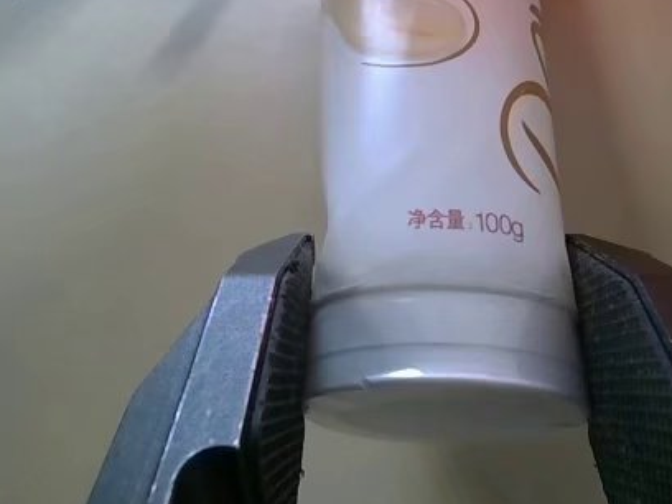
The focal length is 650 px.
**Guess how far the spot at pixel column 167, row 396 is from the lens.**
Roughly 6.7 cm

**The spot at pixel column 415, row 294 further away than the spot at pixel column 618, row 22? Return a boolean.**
False

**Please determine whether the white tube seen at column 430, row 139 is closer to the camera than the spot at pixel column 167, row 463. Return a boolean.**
False

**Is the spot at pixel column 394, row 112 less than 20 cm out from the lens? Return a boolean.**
True

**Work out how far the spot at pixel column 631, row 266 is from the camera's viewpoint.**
Roughly 8.0 cm

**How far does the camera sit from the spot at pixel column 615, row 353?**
Roughly 7.6 cm

